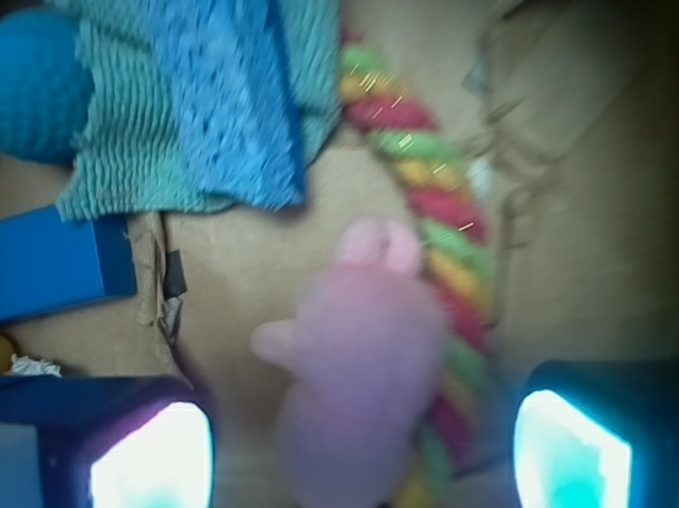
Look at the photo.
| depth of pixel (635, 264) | 0.117 m |
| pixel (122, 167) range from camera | 0.110 m |
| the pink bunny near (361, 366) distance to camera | 0.097 m |
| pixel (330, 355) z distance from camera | 0.097 m |
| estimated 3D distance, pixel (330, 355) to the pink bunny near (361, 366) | 0.008 m |
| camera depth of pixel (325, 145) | 0.118 m |
